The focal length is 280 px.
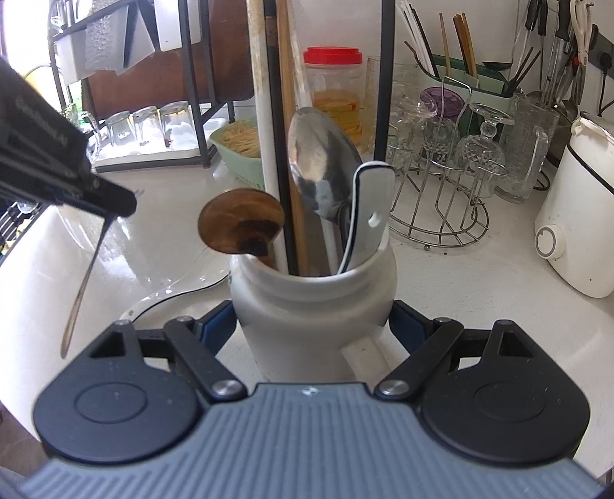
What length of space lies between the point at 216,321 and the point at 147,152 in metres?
0.465

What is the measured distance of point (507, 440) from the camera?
0.105 feet

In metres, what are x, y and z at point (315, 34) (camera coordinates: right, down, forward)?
(0.008, -0.346, 0.400)

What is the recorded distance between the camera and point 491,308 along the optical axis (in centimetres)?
22.7

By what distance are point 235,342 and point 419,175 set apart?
1.067 feet

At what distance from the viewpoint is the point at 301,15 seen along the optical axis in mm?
377

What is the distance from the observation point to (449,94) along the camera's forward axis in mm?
274

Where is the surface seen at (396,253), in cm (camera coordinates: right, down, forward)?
(8.8, 1.8, 28.3)

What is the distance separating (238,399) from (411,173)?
0.390 meters

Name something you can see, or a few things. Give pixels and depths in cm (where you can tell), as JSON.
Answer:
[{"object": "metal utensil", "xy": [83, 284], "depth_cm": 24.2}, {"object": "wooden spoon", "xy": [240, 223]}, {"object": "white ceramic holder", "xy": [307, 319], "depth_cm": 8.8}, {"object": "white ceramic spoon", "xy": [368, 215]}, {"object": "countertop", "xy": [480, 307], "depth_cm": 22.9}, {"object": "metal spoon", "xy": [319, 165]}]

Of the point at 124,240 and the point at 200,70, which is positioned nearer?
the point at 124,240

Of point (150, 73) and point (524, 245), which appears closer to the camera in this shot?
point (524, 245)

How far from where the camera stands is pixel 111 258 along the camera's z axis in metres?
0.273

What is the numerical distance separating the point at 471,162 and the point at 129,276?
42.5 centimetres

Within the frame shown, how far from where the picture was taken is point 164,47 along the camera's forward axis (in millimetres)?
298

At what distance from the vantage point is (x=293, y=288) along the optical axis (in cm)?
8.7

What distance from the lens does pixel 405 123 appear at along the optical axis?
0.297 meters

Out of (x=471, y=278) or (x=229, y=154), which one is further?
(x=229, y=154)
